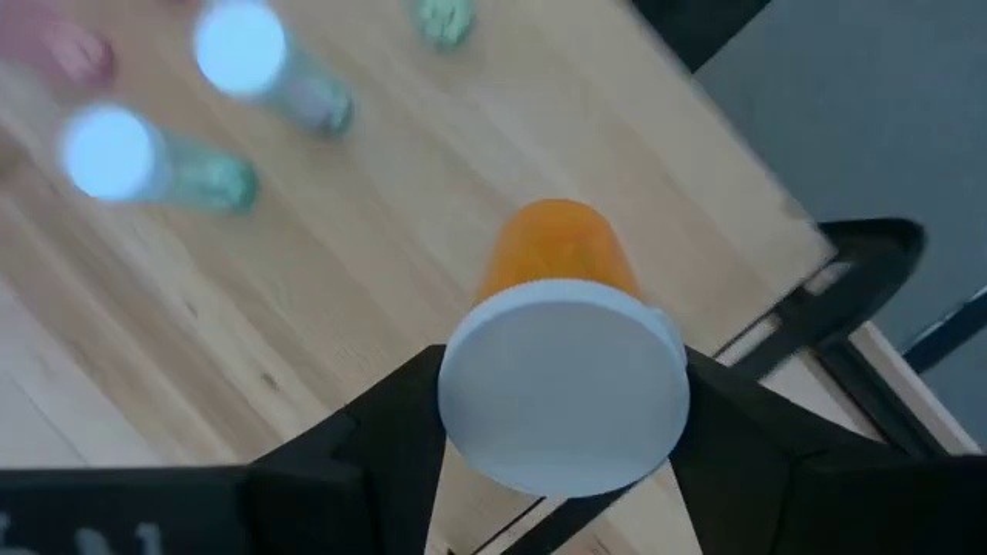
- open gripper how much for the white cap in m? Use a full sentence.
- The estimated width of the white cap is 0.044 meters.
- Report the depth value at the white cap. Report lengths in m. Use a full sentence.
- The camera is separated from the white cap by 0.086 meters.
